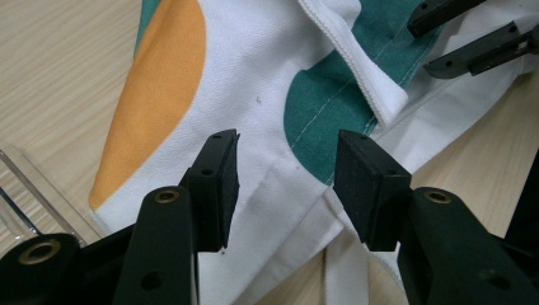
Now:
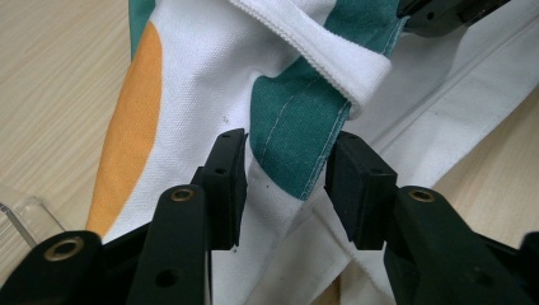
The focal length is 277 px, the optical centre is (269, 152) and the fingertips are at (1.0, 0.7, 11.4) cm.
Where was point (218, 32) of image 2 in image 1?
[265, 19]
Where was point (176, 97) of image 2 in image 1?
[220, 69]
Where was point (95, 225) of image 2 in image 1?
[109, 173]
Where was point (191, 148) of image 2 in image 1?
[225, 117]
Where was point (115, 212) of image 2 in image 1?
[135, 165]
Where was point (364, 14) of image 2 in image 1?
[379, 24]
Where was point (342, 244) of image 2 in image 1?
[337, 215]
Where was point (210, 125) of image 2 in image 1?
[244, 101]
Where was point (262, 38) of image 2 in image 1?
[302, 32]
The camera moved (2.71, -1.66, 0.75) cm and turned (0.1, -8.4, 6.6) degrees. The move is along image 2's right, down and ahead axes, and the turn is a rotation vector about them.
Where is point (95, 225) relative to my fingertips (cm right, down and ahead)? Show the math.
Match in image 1: (109, 173)
Lens distortion: small
Without the rotation = (109, 173) rotated by (-0.1, 8.4, -6.6) degrees = (162, 187)
Disparity in x = 162 - 95 = 67 px
Pixels from centre = 162 - 269 = -107 px
Depth = (focal length * move right - pixels from centre * move ahead) / disparity = (277 * 2.71 - (-107) * 0.75) / 67 = (750.67 - (-80.25)) / 67 = 830.92 / 67 = 12.4 cm
Right of the camera = (x - centre x) * depth / focal length = (95 - 269) * 12.4 / 277 = -7.8 cm
Down from the camera = (y - centre y) * depth / focal length = (225 - 152) * 12.4 / 277 = 3.3 cm
From the fingertips = (right, down, depth) - fingertips = (-7.8, 3.3, 12.4) - (1.0, 0.7, 11.4) = (-8.8, 2.6, 1.0) cm
Would closing now pinch that exact spot? no
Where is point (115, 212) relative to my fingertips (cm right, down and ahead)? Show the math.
Match in image 1: (135, 165)
Lens distortion: small
Without the rotation = (135, 165) rotated by (-0.1, 8.4, -6.6) degrees = (184, 177)
Disparity in x = 184 - 115 = 69 px
Pixels from centre = 184 - 269 = -85 px
Depth = (focal length * move right - pixels from centre * move ahead) / disparity = (277 * 2.71 - (-85) * 0.75) / 69 = (750.67 - (-63.75)) / 69 = 814.42 / 69 = 11.8 cm
Right of the camera = (x - centre x) * depth / focal length = (115 - 269) * 11.8 / 277 = -6.6 cm
Down from the camera = (y - centre y) * depth / focal length = (212 - 152) * 11.8 / 277 = 2.6 cm
From the fingertips = (right, down, depth) - fingertips = (-6.6, 2.6, 11.8) - (1.0, 0.7, 11.4) = (-7.6, 1.9, 0.4) cm
Would closing now pinch that exact spot? no
